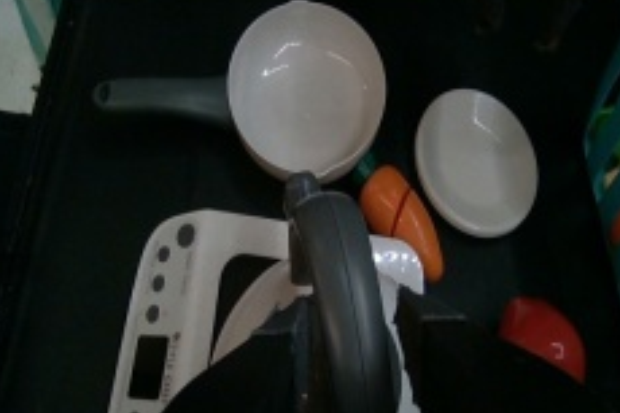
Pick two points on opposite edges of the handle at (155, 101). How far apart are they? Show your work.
True size ≈ 8.7 cm
Edge pixels: (95, 101), (227, 101)
Size in pixels = 227 − 95 = 132 px
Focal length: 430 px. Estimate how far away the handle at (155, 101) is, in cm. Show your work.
Depth = focal length × true size / size in pixels = 430 × 8.7 / 132 = 28.3 cm
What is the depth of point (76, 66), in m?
0.33
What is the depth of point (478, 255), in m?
0.31
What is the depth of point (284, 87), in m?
0.32
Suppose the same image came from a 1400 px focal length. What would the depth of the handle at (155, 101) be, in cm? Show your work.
Depth = focal length × true size / size in pixels = 1400 × 8.7 / 132 = 92.3 cm
